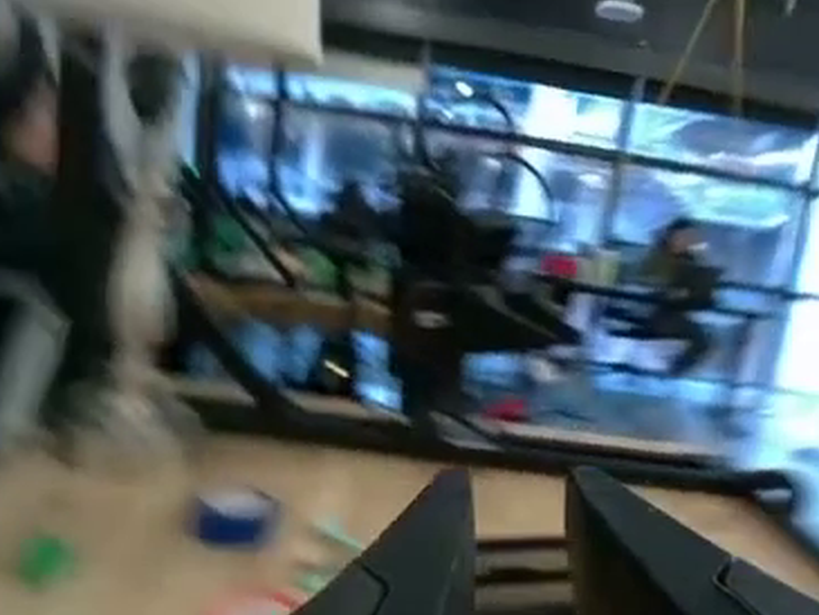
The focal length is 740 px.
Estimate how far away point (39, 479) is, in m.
0.594
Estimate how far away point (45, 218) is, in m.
0.685
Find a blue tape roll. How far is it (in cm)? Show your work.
Pixel: (236, 512)
Edge pixels: (194, 518), (277, 518)
Size in pixels = 277 - 194 = 83 px
Actual size ≈ 5.9 cm
Distance = focal length × actual size / size in pixels = 740 × 5.9 / 83 = 52.6 cm
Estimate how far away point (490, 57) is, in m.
3.913
